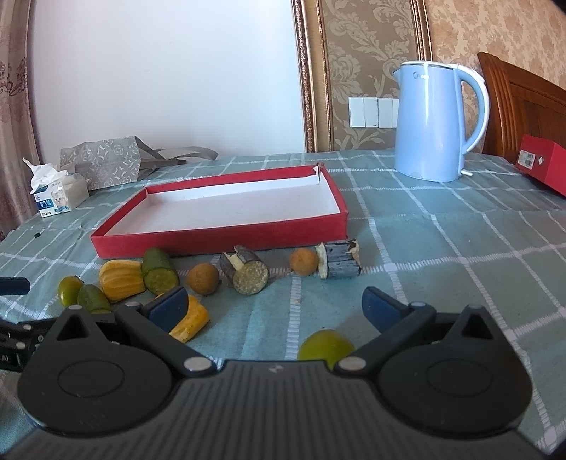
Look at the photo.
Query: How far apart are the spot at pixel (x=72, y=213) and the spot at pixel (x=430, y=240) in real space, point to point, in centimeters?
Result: 68.2
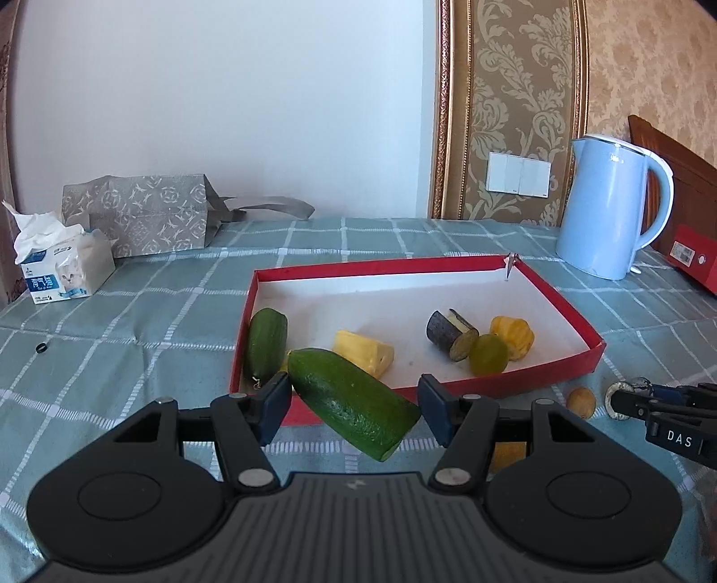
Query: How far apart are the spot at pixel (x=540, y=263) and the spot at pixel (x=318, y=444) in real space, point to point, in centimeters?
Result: 45.2
